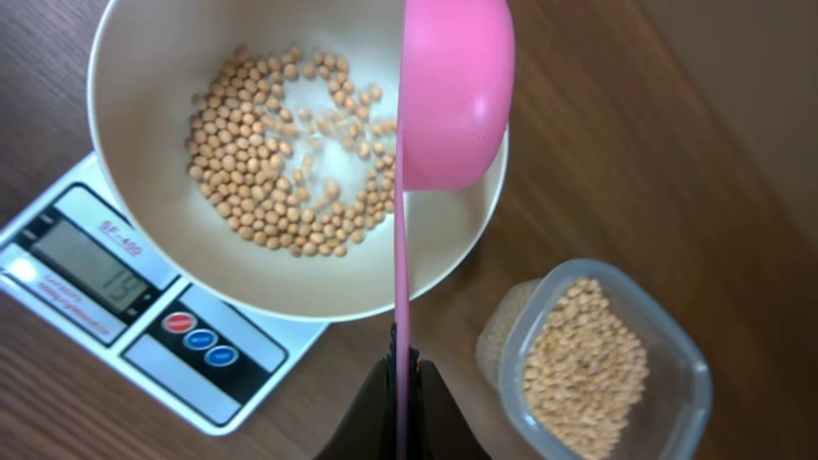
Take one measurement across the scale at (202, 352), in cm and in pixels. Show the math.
Actual size ≈ 15.2 cm
Opposite edges: (28, 207), (275, 386)
Size in pixels = √((275 - 28)² + (386 - 207)²) = 305 px
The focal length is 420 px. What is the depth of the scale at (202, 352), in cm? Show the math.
Distance from the camera = focal length × actual size / size in pixels = 420 × 15.2 / 305 = 20.9 cm
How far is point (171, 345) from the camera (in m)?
0.218
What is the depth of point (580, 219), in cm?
34.6
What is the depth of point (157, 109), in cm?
17.7
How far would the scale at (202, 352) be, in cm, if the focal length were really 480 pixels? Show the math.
Distance from the camera = focal length × actual size / size in pixels = 480 × 15.2 / 305 = 23.9 cm
